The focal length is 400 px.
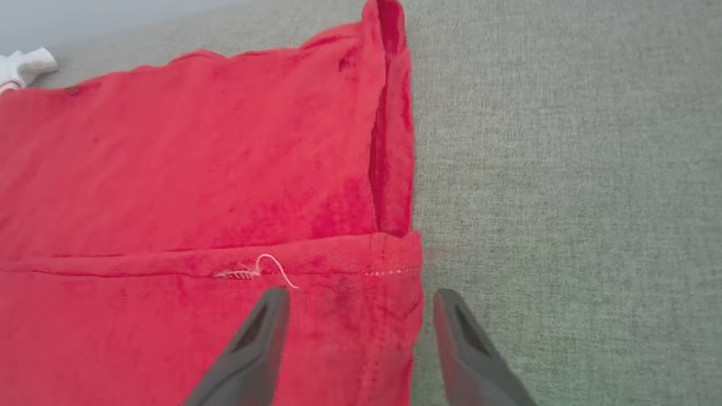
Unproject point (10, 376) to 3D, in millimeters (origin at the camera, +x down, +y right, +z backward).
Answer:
(75, -151, -159)

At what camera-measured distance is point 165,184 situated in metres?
0.196

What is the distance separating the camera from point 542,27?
193 millimetres

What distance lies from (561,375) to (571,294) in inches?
1.03

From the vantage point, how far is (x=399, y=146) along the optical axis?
0.557 feet

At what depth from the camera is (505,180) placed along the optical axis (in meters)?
0.156

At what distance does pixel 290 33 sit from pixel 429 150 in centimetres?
12.4

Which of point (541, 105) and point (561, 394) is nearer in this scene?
point (561, 394)

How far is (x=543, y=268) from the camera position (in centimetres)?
13.6

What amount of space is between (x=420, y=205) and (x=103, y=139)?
0.623 ft

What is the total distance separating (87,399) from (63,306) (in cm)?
4.5

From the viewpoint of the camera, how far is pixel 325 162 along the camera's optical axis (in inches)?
6.93

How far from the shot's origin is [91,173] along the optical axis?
0.216 meters

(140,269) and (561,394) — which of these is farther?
(140,269)

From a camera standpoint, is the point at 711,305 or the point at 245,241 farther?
the point at 245,241

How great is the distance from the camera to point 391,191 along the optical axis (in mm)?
160

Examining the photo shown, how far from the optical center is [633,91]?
16.3 cm

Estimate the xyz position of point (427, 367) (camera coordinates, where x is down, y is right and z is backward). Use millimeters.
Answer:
(54, 22, -128)

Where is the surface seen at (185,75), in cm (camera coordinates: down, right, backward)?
(-7.3, -10.1, -23.1)

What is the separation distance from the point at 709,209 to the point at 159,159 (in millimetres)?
237
